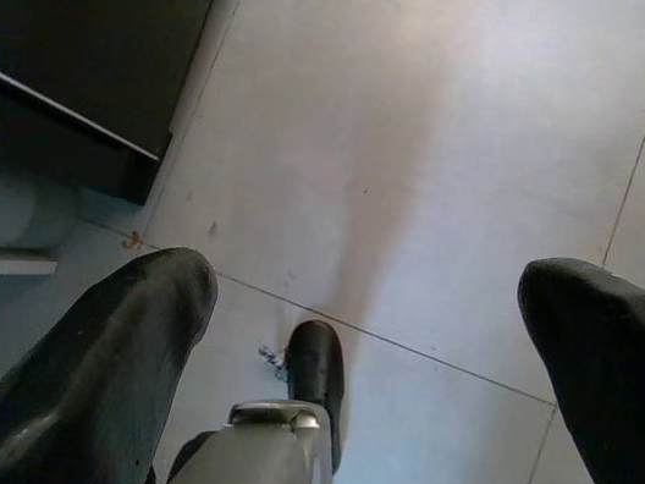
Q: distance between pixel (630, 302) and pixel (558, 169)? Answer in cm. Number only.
60.5

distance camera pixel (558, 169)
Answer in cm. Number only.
61.3

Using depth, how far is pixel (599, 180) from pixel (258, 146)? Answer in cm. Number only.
43.9

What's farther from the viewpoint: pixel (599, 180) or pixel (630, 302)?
pixel (599, 180)

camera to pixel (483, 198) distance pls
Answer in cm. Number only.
62.2

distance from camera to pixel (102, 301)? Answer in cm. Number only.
7.3

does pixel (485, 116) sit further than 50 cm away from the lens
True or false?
True.

